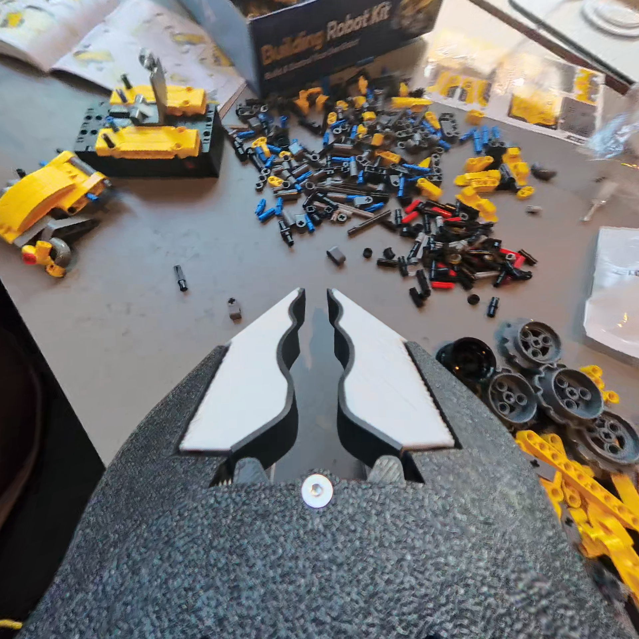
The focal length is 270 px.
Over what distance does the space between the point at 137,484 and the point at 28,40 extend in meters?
0.434

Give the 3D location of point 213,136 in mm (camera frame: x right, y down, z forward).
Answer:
(-88, -151, 222)

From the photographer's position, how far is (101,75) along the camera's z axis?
0.257 meters

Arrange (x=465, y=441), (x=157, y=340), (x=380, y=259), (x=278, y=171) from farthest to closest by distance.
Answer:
(x=278, y=171)
(x=380, y=259)
(x=157, y=340)
(x=465, y=441)

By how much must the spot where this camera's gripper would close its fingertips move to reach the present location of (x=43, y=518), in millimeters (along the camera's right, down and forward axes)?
(-229, 179, 70)

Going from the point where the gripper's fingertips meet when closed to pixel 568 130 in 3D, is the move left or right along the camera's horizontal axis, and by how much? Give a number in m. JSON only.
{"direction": "right", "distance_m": 0.250}

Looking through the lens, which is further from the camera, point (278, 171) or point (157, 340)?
point (278, 171)

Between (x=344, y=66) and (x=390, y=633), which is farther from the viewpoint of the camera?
(x=344, y=66)

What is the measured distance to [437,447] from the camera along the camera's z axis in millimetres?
64

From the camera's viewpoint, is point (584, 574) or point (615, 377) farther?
point (615, 377)

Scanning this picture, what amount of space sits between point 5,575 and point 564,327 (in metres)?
0.469

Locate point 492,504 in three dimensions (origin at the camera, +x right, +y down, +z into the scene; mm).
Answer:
(34, 37, 54)

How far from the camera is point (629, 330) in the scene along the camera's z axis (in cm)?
18.7

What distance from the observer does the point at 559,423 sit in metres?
0.161

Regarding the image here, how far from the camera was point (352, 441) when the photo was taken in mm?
73

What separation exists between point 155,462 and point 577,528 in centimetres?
22.1

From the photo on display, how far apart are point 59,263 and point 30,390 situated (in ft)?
0.535

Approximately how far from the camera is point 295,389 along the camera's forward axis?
0.592 ft

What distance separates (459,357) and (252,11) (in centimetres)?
42.4

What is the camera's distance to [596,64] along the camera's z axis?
12.06 inches

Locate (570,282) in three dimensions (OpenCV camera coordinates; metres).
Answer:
(0.200, -0.029, 0.213)

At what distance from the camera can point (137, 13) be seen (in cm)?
28.3

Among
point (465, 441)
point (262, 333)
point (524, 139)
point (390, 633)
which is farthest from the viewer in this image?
point (524, 139)

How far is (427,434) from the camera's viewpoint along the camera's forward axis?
66mm

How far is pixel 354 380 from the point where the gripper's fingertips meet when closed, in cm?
7.9

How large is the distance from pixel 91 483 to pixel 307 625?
295mm

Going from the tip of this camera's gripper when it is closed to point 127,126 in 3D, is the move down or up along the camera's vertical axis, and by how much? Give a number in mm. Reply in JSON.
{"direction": "up", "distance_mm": 135}
